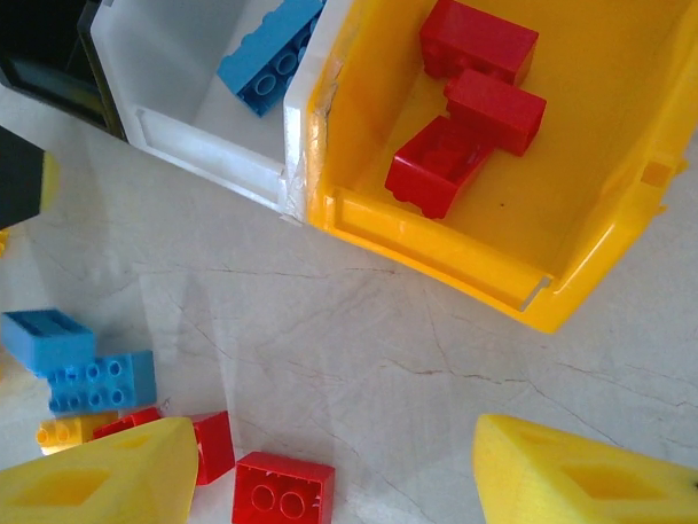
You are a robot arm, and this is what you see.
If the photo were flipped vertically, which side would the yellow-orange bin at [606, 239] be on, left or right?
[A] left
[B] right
B
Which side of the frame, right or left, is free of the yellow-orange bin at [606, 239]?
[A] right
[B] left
B
